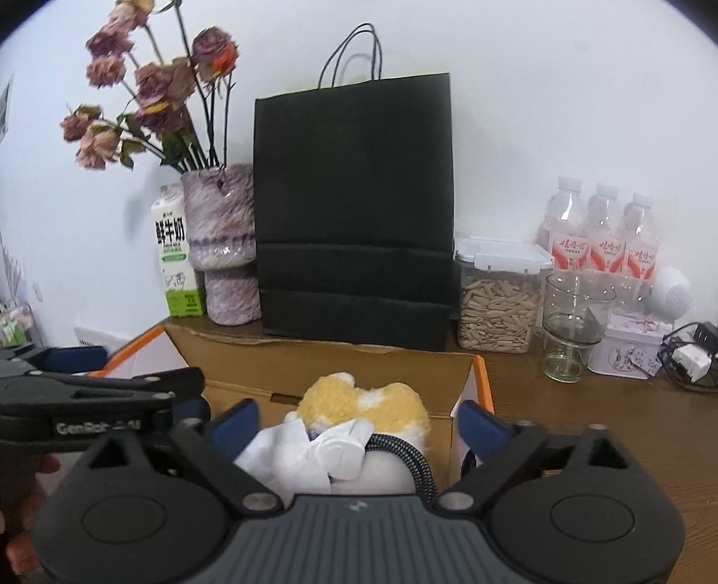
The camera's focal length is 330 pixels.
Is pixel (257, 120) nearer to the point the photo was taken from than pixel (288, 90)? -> yep
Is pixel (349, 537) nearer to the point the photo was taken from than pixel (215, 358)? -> yep
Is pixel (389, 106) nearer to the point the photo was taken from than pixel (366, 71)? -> yep
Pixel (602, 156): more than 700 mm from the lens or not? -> nope
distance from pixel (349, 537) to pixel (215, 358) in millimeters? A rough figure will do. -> 320 mm
